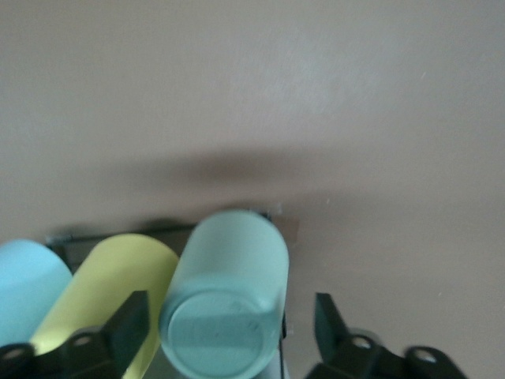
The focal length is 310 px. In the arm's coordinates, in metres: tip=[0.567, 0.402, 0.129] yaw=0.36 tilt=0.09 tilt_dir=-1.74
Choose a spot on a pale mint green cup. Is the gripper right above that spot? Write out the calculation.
Pale mint green cup: pixel (230, 309)
Spot straight below the gripper: (234, 301)
Offset right in the picture ≈ 0.000 m
Offset up in the picture ≈ 0.009 m, after correcting for the viewing angle (in raw pixels, the point is below the landing spot)
Picture right, in the arm's axes = (cos(yaw), sin(yaw)) = (cos(0.36), sin(0.36)) = (0.936, 0.352)
Picture up, in the arm's axes = (-sin(yaw), cos(yaw)) = (-0.352, 0.936)
Move = offset right · picture right + offset up · picture up = 0.000 · (0.936, 0.352) + 0.009 · (-0.352, 0.936) = (-0.003, 0.008) m
Goal = tip + move = (0.567, 0.402) + (-0.003, 0.008) = (0.564, 0.410) m
Distance to move = √((-0.003)² + 0.008²) = 0.009 m
Lined up (within 0.02 m)? 0.009 < 0.02, so yes
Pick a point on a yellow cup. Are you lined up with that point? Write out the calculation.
Yellow cup: pixel (103, 288)
Spot straight below the gripper: (234, 301)
Offset right in the picture ≈ -0.075 m
Offset up in the picture ≈ 0.004 m
Picture right, in the arm's axes = (cos(yaw), sin(yaw)) = (cos(0.36), sin(0.36)) = (0.936, 0.352)
Picture up, in the arm's axes = (-sin(yaw), cos(yaw)) = (-0.352, 0.936)
Move = offset right · picture right + offset up · picture up = -0.075 · (0.936, 0.352) + 0.004 · (-0.352, 0.936) = (-0.072, -0.023) m
Goal = tip + move = (0.567, 0.402) + (-0.072, -0.023) = (0.495, 0.379) m
Distance to move = √((-0.072)² + (-0.023)²) = 0.076 m
Lined up (within 0.02 m)? 0.076 ≥ 0.02, so no
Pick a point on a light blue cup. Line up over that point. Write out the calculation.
Light blue cup: pixel (28, 279)
Spot straight below the gripper: (234, 301)
Offset right in the picture ≈ -0.140 m
Offset up in the picture ≈ -0.004 m
Picture right, in the arm's axes = (cos(yaw), sin(yaw)) = (cos(0.36), sin(0.36)) = (0.936, 0.352)
Picture up, in the arm's axes = (-sin(yaw), cos(yaw)) = (-0.352, 0.936)
Move = offset right · picture right + offset up · picture up = -0.140 · (0.936, 0.352) + (-0.004) · (-0.352, 0.936) = (-0.130, -0.053) m
Goal = tip + move = (0.567, 0.402) + (-0.130, -0.053) = (0.437, 0.349) m
Distance to move = √((-0.130)² + (-0.053)²) = 0.140 m
Already lined up (within 0.02 m)? 0.140 ≥ 0.02, so no
